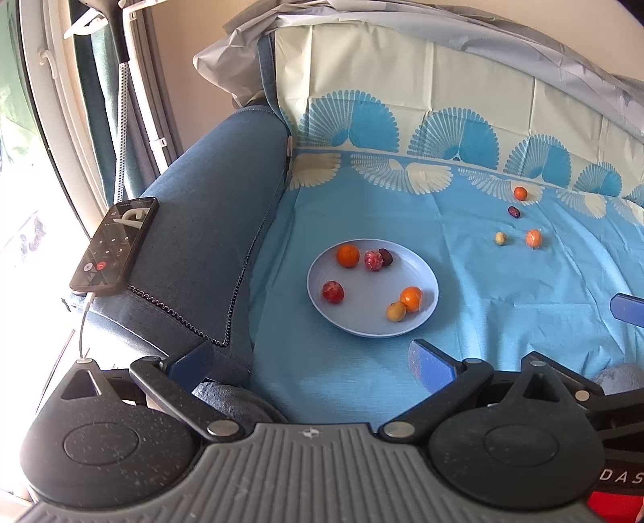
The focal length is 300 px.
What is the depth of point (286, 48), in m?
0.609
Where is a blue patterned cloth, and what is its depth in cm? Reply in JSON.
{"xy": [463, 282], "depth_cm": 45.8}
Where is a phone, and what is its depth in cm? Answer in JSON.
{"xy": [115, 246], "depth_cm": 28.9}
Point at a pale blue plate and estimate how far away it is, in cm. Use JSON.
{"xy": [372, 328], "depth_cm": 40.2}
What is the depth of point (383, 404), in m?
0.330
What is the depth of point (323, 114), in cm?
68.3
